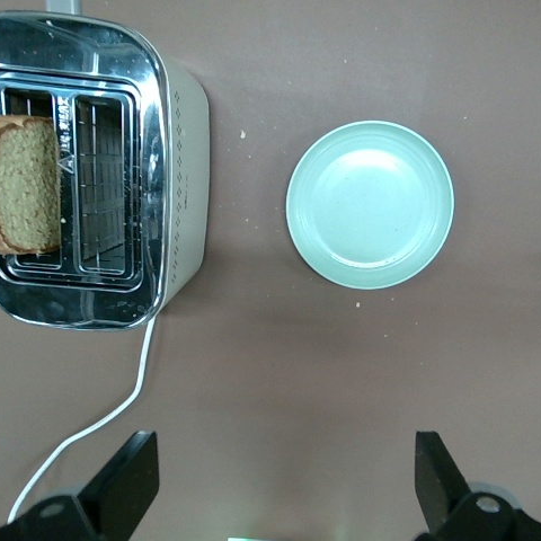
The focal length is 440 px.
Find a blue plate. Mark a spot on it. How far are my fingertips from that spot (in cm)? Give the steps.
Where the fingertips would meet: at (288, 440), depth ≈ 16.4 cm
Blue plate: at (371, 200), depth ≈ 52.9 cm
Ahead = object depth - fingertip depth = 52.9 - 16.4 = 36.5 cm
Right of the fingertips ≈ 7.7 cm
Down from the fingertips ≈ -15.3 cm
Total distance = sqrt(ahead^2 + right^2 + down^2) = sqrt(36.5^2 + 7.7^2 + (-15.3)^2) = 40.3 cm
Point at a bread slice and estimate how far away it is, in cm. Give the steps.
Pixel: (10, 174)
Opposite edges: (9, 116), (12, 252)
Size in the image = sqrt((12 - 9)^2 + (252 - 116)^2) = 136 px
True size ≈ 9.9 cm
Depth = focal length * true size / size in the image = 440 * 9.9 / 136 = 32.0 cm
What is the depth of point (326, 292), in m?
0.562
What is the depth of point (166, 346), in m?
0.572
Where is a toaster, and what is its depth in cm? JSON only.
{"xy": [127, 112], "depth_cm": 33.0}
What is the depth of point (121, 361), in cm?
57.5
